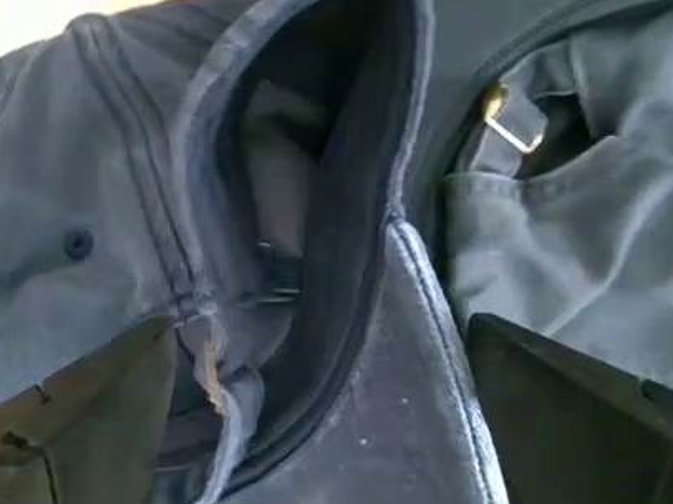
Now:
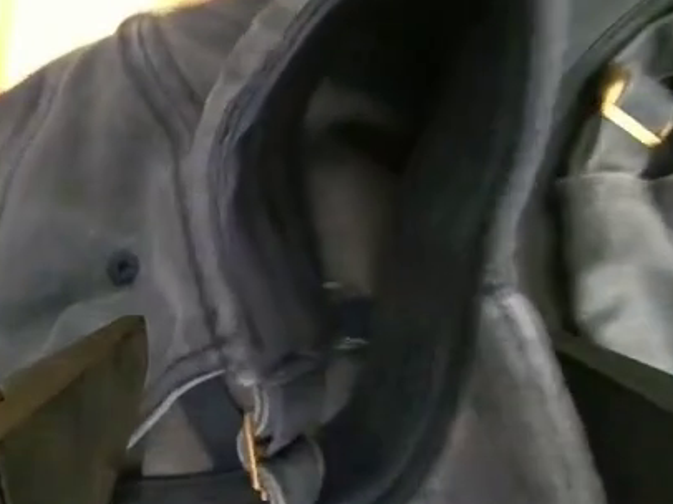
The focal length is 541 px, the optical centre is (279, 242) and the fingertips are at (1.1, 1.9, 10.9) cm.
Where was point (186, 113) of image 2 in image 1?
[137, 105]
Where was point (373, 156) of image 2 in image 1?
[298, 143]
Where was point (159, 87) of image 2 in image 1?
[113, 82]
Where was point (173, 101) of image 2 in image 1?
[125, 95]
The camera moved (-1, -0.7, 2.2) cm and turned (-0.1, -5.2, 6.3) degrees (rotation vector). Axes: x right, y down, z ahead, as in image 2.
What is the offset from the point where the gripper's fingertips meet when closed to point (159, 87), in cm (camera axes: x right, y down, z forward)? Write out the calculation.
Match in image 1: (113, 82)
Lens distortion: too large to triangulate
Depth ≈ 14.5 cm
Right of the camera = (x - centre x) · depth / focal length = (159 - 279) · 14.5 / 541 = -3.2 cm
Down from the camera = (y - centre y) · depth / focal length = (87 - 242) · 14.5 / 541 = -4.2 cm
Offset = (right, down, depth) - fingertips = (-3.2, -4.2, 14.5) - (1.1, 1.9, 10.9) = (-4.3, -6.1, 3.6) cm
If I closed now, would that point be between the fingertips? no
